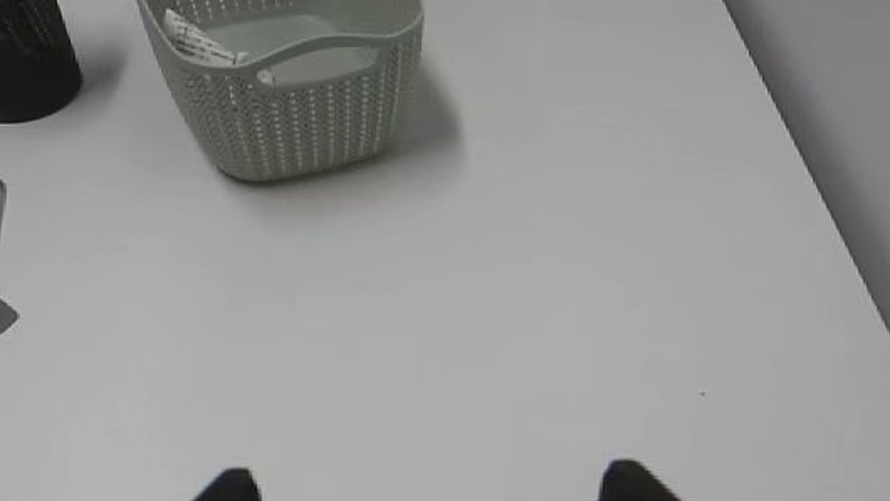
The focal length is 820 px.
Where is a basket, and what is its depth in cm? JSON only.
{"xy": [314, 101], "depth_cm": 44.8}
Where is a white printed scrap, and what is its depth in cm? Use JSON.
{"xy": [188, 37], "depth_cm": 51.9}
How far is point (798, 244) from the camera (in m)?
0.478
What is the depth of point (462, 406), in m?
0.403
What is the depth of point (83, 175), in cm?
49.8
